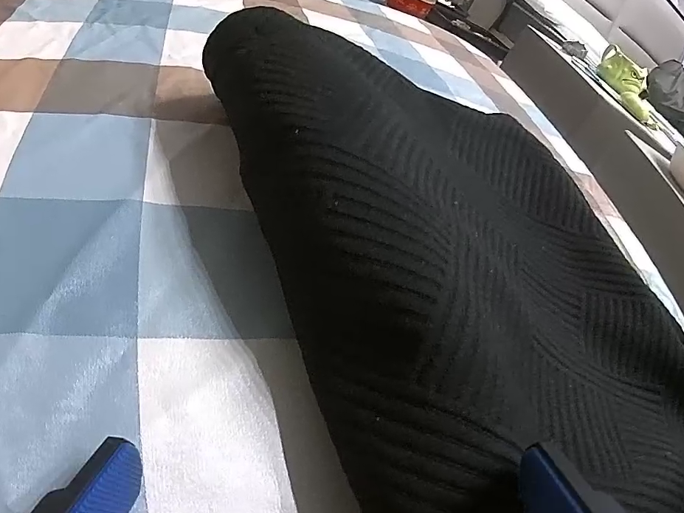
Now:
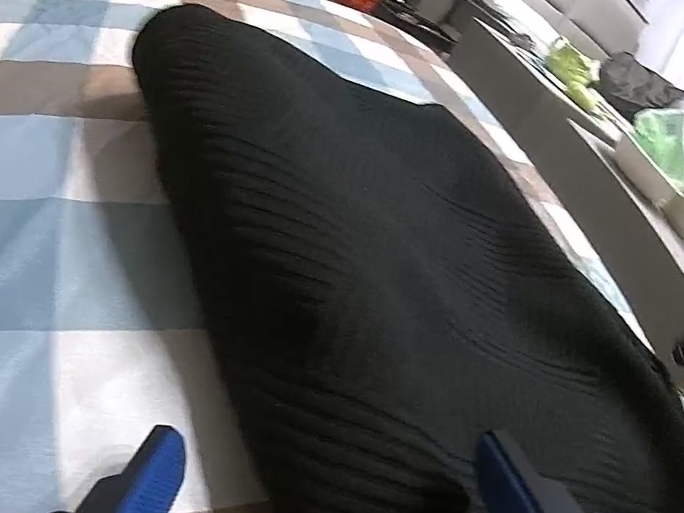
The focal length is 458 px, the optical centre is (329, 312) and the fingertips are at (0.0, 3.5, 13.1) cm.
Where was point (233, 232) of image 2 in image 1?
[329, 241]
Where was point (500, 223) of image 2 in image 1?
[573, 236]
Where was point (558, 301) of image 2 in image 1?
[629, 318]
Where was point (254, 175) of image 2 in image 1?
[345, 182]
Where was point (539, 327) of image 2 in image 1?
[612, 344]
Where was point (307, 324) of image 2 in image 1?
[410, 338]
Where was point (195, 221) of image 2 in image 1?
[284, 229]
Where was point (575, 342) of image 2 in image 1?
[644, 359]
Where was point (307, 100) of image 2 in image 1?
[386, 107]
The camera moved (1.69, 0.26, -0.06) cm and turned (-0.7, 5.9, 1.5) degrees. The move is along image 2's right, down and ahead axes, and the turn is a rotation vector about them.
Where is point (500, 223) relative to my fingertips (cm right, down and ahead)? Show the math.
In image 1: (573, 236)
Lens distortion: too large to triangulate
Estimated depth ≈ 24.5 cm
Right of the camera ≈ 9.8 cm
Down from the camera ≈ -5.1 cm
Offset = (right, down, depth) − fingertips = (9.8, -5.1, 24.5) − (0.0, 3.5, 13.1) = (9.8, -8.6, 11.4) cm
Is that point where the fingertips would close? no
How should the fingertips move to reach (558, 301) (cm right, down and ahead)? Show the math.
In image 1: (629, 318)
Lens distortion: too large to triangulate
Estimated depth ≈ 22.1 cm
Right of the camera ≈ 12.1 cm
Down from the camera ≈ -0.6 cm
Offset = (right, down, depth) − fingertips = (12.1, -0.6, 22.1) − (0.0, 3.5, 13.1) = (12.1, -4.1, 9.0) cm
Is that point where the fingertips would close? no
